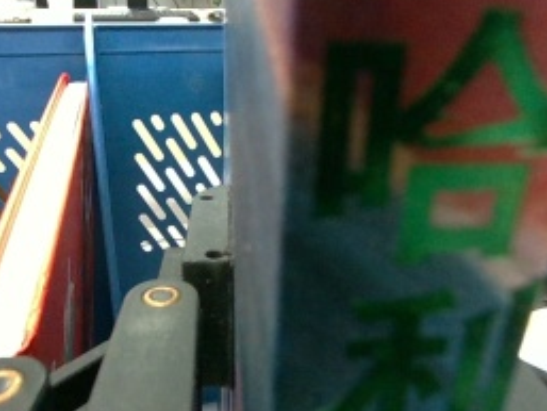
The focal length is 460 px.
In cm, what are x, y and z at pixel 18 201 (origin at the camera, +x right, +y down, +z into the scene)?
(-5.5, -0.1, 9.5)

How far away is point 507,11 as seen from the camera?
3.7 cm

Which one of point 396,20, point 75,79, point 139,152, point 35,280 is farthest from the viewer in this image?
point 139,152

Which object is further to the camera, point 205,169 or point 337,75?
point 205,169

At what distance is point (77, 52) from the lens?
0.21 metres

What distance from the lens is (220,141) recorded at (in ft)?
0.85

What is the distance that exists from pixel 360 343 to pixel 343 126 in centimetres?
2.3

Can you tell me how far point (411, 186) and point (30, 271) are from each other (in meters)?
0.07

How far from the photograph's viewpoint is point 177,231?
0.28 meters

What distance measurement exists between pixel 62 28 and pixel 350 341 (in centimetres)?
21.3

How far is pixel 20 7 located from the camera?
1426mm

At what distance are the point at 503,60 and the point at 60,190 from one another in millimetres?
94

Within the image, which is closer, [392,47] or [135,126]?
[392,47]

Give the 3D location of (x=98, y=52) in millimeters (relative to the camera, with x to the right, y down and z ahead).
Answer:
(-85, -75, 215)

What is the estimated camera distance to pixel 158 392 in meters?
0.06

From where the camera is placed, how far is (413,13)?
0.04m

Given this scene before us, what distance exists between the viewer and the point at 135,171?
0.25 m

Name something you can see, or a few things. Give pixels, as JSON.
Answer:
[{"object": "red cover", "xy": [69, 267]}]
